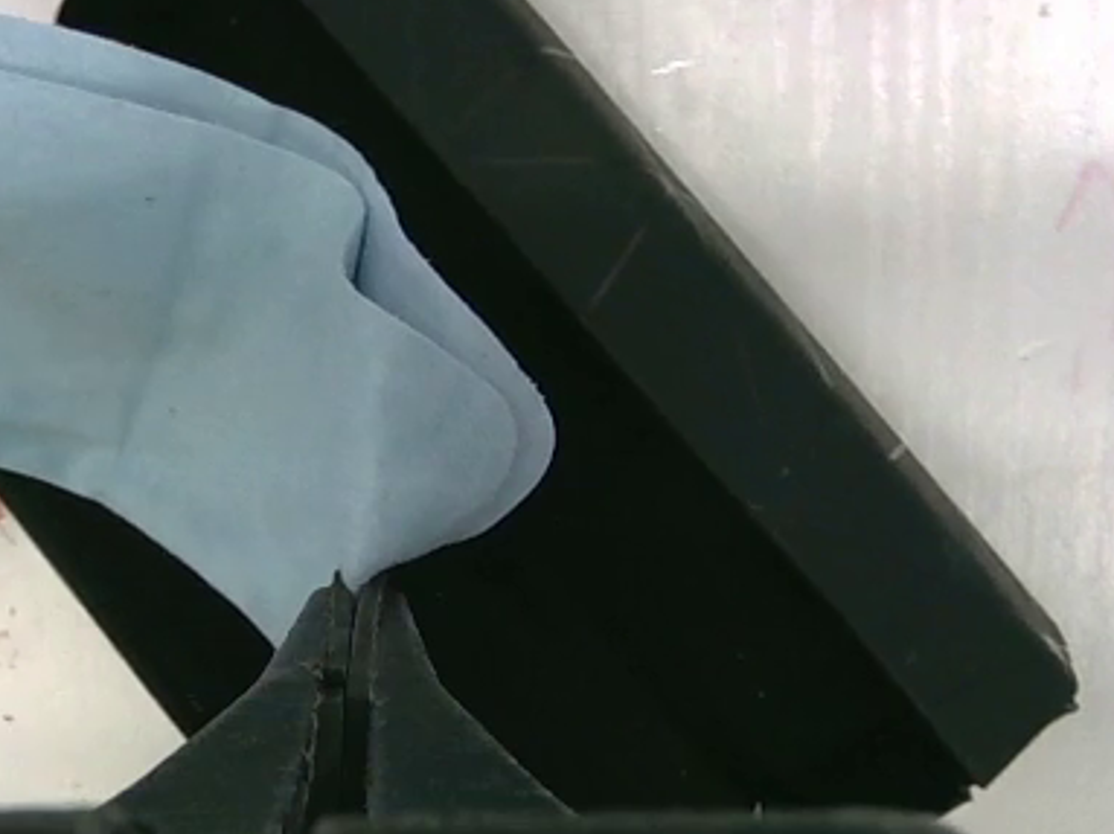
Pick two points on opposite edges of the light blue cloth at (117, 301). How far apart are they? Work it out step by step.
Physical size ≈ 6.0 cm
Edge pixels: (46, 478), (208, 77)
Size in the image = √((208 - 46)² + (478 - 77)²) = 432 px
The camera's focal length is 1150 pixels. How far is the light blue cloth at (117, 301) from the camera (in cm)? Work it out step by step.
Distance = focal length × physical size / size in the image = 1150 × 6.0 / 432 = 16.0 cm
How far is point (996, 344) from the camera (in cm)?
15.6
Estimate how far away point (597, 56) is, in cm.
16.9
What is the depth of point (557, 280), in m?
0.145
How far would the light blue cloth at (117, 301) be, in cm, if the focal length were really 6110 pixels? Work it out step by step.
Distance = focal length × physical size / size in the image = 6110 × 6.0 / 432 = 84.9 cm
